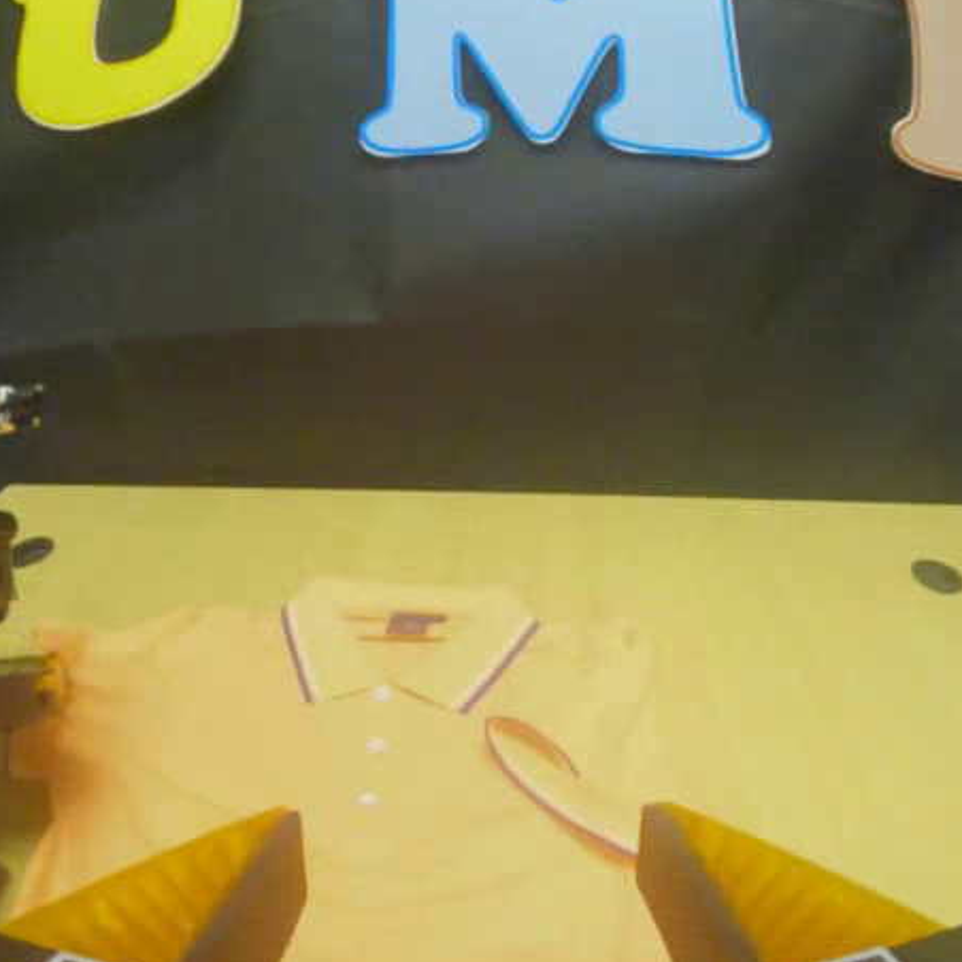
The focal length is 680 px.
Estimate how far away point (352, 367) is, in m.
0.580
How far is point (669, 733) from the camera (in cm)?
35.8
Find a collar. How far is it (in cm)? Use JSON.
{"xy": [492, 624], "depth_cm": 43.3}
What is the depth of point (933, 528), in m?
0.550
